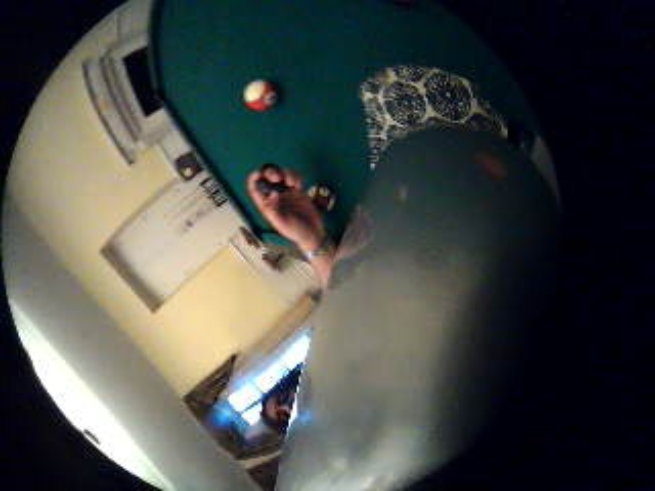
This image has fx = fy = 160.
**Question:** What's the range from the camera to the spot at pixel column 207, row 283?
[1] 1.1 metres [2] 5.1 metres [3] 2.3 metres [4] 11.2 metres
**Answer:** [3]

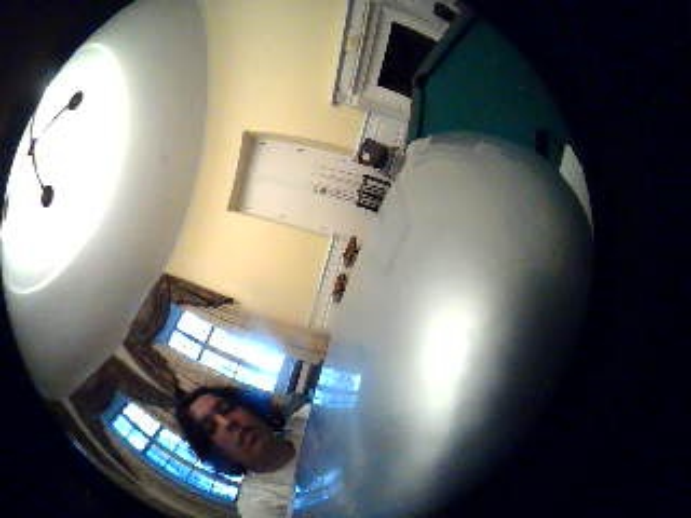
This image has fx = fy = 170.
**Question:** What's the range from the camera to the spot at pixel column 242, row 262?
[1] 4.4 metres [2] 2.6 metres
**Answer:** [2]

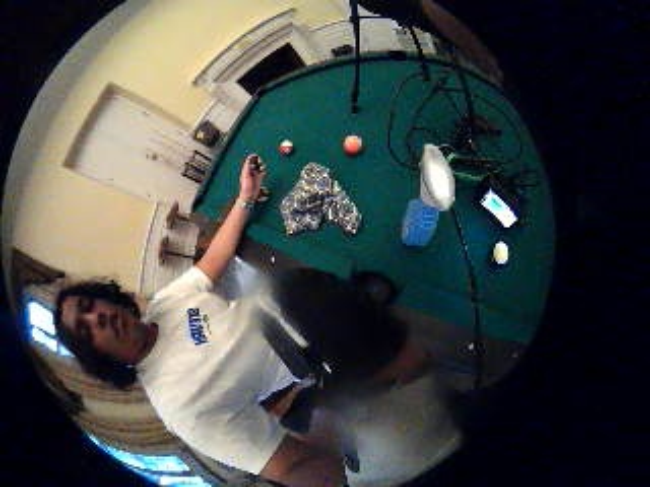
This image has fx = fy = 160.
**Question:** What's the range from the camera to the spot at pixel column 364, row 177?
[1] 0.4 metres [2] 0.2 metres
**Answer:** [1]

